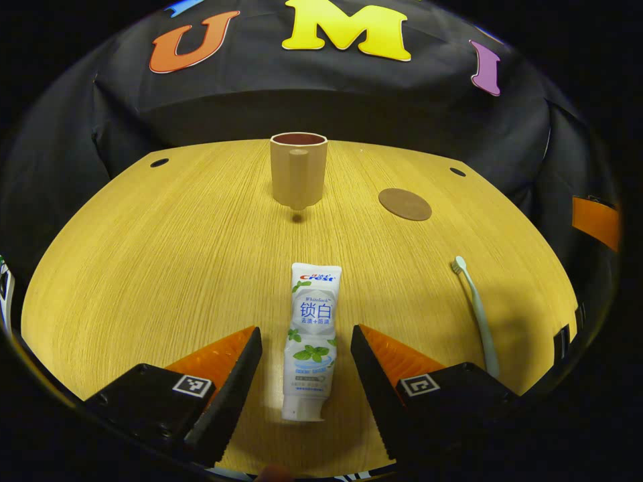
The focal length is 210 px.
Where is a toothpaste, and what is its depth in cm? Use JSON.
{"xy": [311, 340], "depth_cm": 13.6}
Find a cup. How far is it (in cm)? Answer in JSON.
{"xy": [298, 169], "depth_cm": 22.5}
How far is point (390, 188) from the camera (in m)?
0.341
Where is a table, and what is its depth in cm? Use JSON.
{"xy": [164, 268], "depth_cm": 20.0}
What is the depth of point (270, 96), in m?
0.413
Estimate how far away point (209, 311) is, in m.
0.172
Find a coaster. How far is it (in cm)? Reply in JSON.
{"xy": [404, 204], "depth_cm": 31.0}
